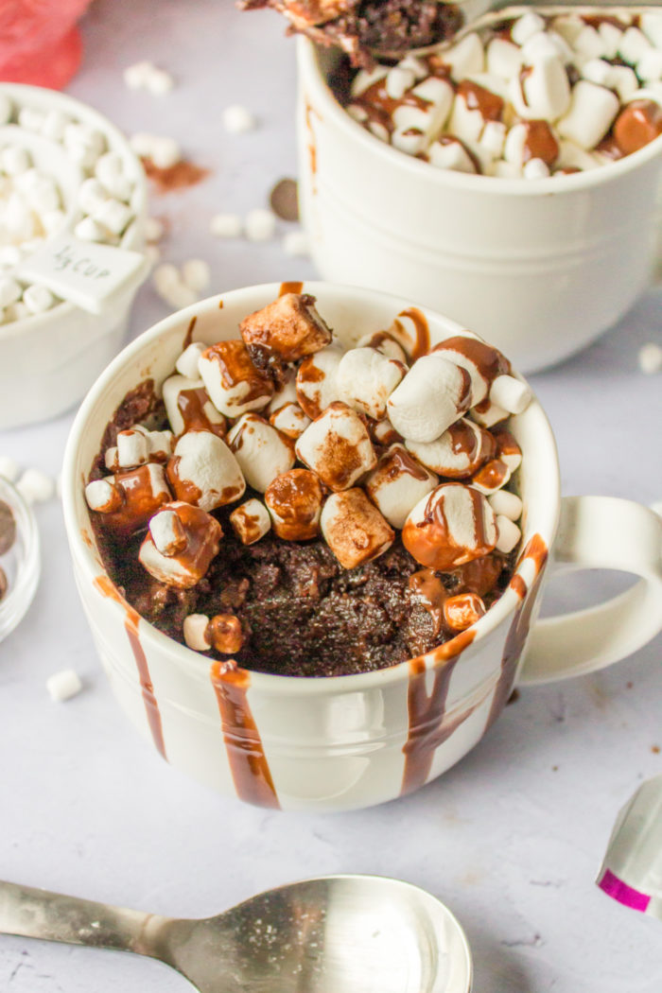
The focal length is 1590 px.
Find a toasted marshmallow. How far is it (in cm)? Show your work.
Pixel: (449, 528)
Edge pixels: (405, 548), (492, 509)
Size in pixels = √((492 − 405)² + (548 − 509)²) = 95 px
Real size ≈ 2.0 cm
Distance from the camera = focal length × real size ÷ size in pixels = 1590 × 2.0 ÷ 95 = 33.5 cm
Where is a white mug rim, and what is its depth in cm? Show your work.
Pixel: (193, 657)
Edge pixels: (74, 423), (506, 614)
Size in pixels = √((506 − 74)² + (614 − 423)²) = 472 px
Real size ≈ 9.5 cm
Distance from the camera = focal length × real size ÷ size in pixels = 1590 × 9.5 ÷ 472 = 32.0 cm
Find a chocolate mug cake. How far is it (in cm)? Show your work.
Pixel: (315, 493)
Edge pixels: (95, 529), (520, 460)
Size in pixels = √((520 − 95)² + (529 − 460)²) = 431 px
Real size ≈ 9.3 cm
Distance from the camera = focal length × real size ÷ size in pixels = 1590 × 9.3 ÷ 431 = 34.3 cm
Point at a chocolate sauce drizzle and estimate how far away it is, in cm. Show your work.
Pixel: (519, 626)
Edge pixels: (487, 729), (539, 536)
Size in pixels = √((539 − 487)² + (729 − 536)²) = 200 px
Real size ≈ 4.1 cm
Distance from the camera = focal length × real size ÷ size in pixels = 1590 × 4.1 ÷ 200 = 32.6 cm
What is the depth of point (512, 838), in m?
0.379
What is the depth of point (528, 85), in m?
0.406
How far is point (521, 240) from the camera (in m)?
0.400
